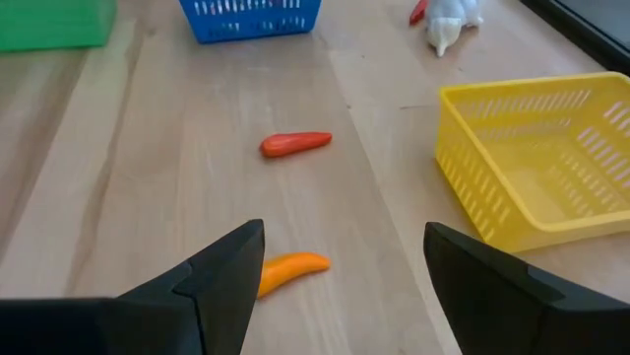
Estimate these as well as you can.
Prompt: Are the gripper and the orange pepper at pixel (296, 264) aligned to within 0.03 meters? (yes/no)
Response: no

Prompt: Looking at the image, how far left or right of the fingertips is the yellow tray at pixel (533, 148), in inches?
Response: 6.5 inches right, roughly.

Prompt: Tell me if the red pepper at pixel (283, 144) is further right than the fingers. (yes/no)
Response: no

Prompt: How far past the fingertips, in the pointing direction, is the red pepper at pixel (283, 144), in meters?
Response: Close to 0.135 meters.

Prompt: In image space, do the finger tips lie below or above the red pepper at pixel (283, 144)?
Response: The finger tips appear below the red pepper at pixel (283, 144) in the image.

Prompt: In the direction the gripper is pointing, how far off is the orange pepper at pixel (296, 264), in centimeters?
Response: About 5.6 centimeters.

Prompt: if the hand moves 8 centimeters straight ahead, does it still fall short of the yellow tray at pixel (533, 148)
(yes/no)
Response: yes

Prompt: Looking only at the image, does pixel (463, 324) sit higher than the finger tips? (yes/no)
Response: No.

